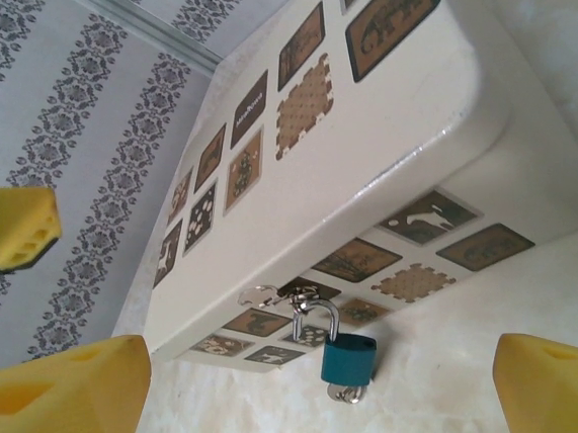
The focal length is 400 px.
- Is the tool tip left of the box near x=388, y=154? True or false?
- true
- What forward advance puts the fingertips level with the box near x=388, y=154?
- Approx. 4.2 cm.
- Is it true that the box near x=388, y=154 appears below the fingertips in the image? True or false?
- False.
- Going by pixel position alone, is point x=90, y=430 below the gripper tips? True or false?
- True.
